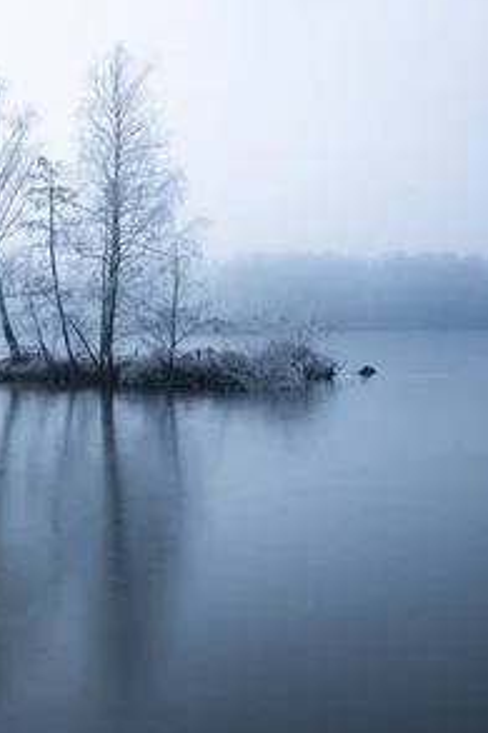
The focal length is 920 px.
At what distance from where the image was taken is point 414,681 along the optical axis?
6021 mm

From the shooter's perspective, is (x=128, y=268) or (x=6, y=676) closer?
(x=6, y=676)

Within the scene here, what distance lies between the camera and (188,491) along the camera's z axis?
40.5 ft

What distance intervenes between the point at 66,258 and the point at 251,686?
25.4 meters

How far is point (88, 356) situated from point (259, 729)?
26240 mm

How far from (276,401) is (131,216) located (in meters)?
8.21

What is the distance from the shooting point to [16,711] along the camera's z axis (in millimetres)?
5402

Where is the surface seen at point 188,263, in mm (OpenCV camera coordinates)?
(-1788, -3302, 29091)

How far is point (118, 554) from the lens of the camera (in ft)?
29.8

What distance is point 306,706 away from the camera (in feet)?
18.4

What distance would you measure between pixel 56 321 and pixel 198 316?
643 cm

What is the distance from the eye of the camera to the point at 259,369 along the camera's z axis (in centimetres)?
2822

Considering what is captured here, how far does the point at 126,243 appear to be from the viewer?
29023mm

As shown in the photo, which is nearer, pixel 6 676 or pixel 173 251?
pixel 6 676

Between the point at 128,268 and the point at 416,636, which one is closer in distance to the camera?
the point at 416,636

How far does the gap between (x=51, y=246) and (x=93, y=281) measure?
7.01 feet

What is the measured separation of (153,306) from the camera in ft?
95.5

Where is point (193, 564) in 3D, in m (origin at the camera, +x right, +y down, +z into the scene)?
(-0.49, 1.83, 8.75)

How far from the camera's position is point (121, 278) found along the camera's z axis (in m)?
29.1

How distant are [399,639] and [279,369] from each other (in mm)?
21666

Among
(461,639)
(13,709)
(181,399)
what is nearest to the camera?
(13,709)

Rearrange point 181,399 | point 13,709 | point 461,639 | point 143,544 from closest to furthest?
point 13,709, point 461,639, point 143,544, point 181,399

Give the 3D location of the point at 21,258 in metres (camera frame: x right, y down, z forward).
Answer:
(-7.70, -3.72, 30.92)
